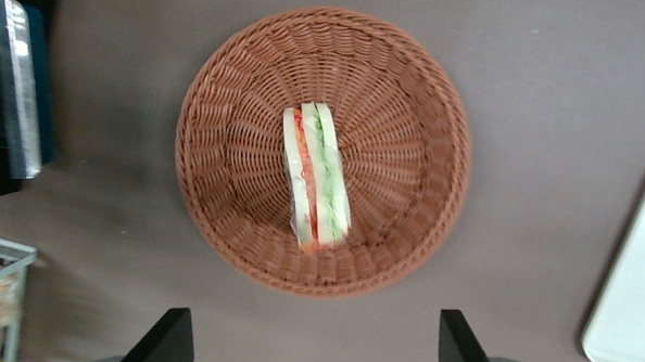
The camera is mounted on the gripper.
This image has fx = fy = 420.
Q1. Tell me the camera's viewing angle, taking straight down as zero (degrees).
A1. 14°.

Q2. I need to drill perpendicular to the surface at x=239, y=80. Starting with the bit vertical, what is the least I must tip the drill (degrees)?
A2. 59°.

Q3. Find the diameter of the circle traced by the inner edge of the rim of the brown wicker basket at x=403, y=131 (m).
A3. 0.276 m.

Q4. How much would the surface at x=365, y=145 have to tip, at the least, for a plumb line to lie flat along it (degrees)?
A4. 85°.

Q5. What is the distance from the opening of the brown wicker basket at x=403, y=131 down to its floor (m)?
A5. 0.042 m.

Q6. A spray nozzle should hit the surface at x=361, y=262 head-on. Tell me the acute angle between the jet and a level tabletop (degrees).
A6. 38°.

